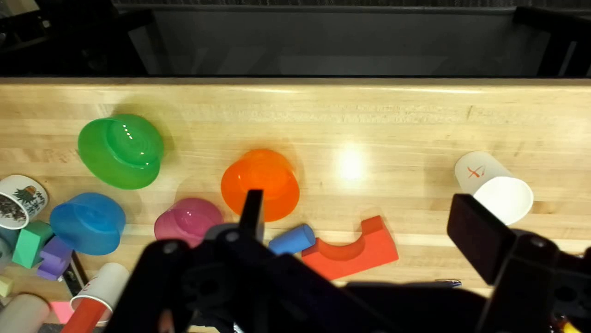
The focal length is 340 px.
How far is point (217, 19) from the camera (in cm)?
134.1
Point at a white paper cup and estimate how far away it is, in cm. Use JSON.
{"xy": [503, 193], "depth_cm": 42.6}
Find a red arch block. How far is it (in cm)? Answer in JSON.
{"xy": [335, 262], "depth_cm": 58.2}
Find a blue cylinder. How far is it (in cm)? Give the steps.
Location: (298, 238)
Edge pixels: (287, 232), (296, 252)
Span in pixels = sqrt((296 - 287)^2 + (252 - 232)^2) = 22 px
True span ≈ 3.7 cm
Depth = focal length * true span / span in pixels = 340 * 3.7 / 22 = 57.2 cm
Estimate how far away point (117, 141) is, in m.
0.524
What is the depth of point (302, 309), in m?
0.078
